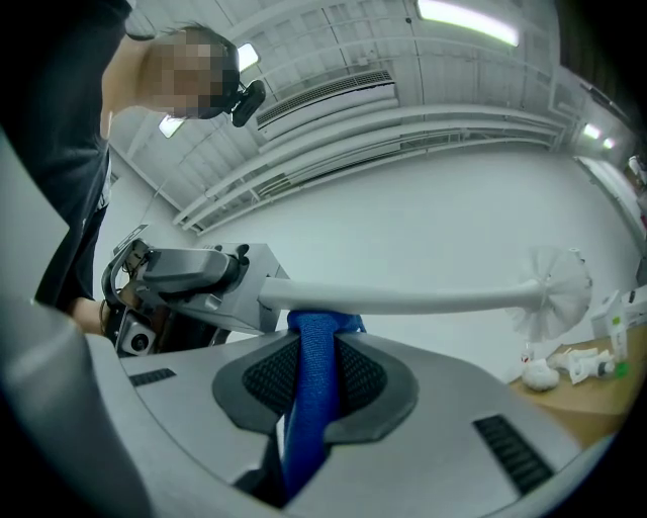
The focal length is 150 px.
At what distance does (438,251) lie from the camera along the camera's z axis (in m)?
0.819

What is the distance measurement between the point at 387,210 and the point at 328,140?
2.884 ft

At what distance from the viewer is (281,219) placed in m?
1.540

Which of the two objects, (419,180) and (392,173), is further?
(392,173)

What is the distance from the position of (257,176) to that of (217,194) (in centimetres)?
66.5

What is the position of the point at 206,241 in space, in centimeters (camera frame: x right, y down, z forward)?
(-173.8, -21.3, 201.3)

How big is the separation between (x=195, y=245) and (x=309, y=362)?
291.3 centimetres

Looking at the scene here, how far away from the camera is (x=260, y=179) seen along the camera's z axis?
1.470m

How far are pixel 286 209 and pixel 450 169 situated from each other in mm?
1727

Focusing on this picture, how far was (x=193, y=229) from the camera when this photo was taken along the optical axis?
2021mm

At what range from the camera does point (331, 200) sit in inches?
55.37

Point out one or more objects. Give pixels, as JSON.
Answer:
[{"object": "blue cloth", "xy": [311, 390]}]

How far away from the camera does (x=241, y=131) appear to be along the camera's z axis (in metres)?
1.282

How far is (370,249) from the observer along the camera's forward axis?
100.6 centimetres

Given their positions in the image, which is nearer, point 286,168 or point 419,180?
point 419,180

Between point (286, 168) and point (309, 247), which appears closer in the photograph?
point (309, 247)

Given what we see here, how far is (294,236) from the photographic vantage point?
1.338m

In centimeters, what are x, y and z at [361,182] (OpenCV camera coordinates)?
(40.2, -71.5, 139.4)
